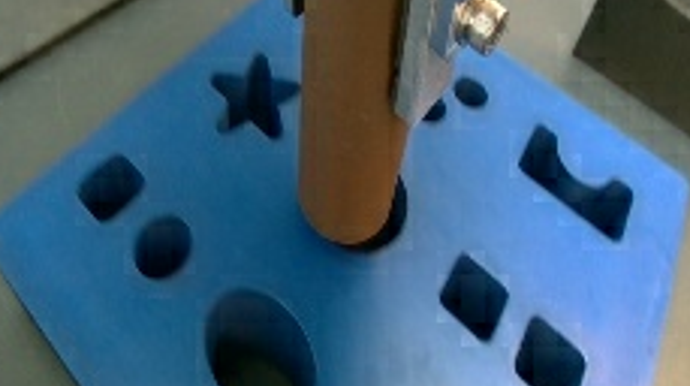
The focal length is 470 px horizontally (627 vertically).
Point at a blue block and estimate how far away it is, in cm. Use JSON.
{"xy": [634, 303], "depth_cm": 19.6}
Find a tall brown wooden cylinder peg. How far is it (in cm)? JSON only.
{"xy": [369, 46], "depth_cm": 13.1}
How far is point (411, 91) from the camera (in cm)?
13.2
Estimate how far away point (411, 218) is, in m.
0.207
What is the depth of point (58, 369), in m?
0.207
